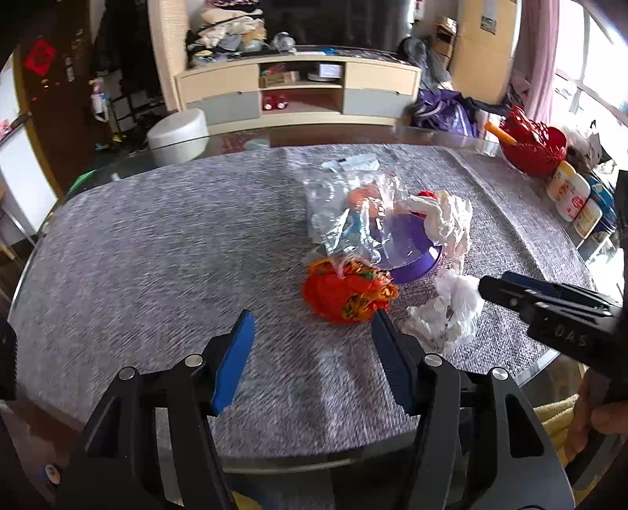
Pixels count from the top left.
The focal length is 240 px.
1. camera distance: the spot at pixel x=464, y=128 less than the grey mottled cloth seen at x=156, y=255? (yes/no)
no
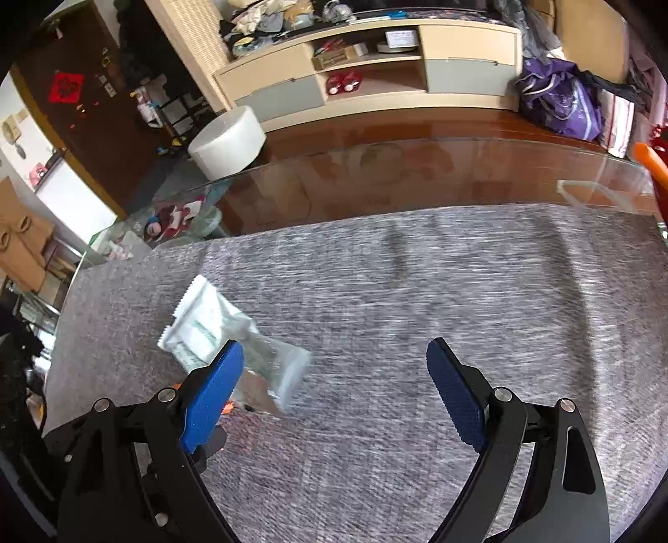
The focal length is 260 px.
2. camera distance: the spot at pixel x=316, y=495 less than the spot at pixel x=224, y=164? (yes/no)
yes
